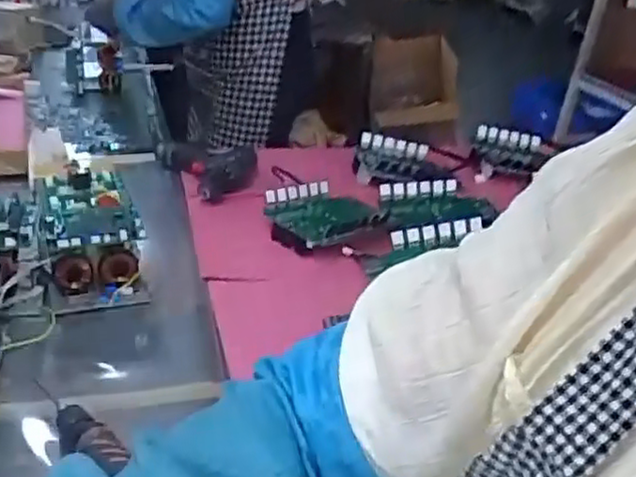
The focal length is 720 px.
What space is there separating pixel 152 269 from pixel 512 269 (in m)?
0.746

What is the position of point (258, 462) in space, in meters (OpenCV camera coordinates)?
(-0.026, 0.099, 0.312)

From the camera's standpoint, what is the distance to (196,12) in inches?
57.63

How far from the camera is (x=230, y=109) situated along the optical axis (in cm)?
169.7

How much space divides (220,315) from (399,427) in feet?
2.288

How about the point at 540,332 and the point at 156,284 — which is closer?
the point at 540,332

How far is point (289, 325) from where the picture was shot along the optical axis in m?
1.036

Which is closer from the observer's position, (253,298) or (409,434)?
(409,434)

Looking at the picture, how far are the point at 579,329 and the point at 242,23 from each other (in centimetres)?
150.8

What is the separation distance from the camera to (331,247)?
1082 mm

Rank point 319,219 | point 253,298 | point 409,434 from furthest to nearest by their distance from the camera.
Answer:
point 319,219, point 253,298, point 409,434

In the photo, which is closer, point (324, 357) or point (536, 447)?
point (536, 447)

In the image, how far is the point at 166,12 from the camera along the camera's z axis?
5.344 ft

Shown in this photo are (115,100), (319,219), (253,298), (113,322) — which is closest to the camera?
(113,322)

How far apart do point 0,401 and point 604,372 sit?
26.63 inches

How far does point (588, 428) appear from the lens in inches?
8.86

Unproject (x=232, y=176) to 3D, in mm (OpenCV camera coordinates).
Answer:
(-150, -107, 1242)

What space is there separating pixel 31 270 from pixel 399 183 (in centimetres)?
65.9

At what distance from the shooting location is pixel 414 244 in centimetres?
109.8

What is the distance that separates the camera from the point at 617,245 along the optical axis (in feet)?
0.826

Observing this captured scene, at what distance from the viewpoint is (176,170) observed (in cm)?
136.7

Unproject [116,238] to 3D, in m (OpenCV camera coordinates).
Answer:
(-0.252, -0.001, 0.876)

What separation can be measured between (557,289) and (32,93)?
62.38 inches
